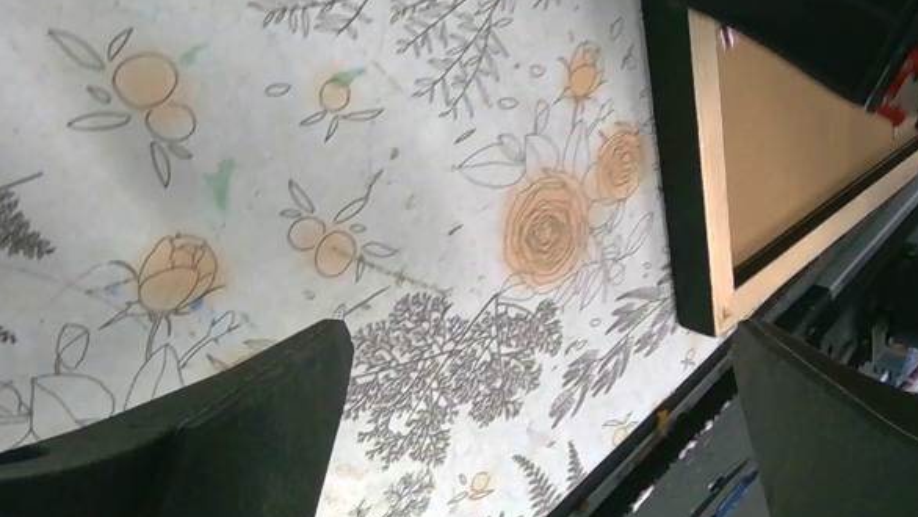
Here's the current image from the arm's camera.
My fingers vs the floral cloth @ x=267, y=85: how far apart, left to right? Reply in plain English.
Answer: My estimate is 6.7 centimetres left.
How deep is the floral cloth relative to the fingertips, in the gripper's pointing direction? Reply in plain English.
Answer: 5.1 centimetres.
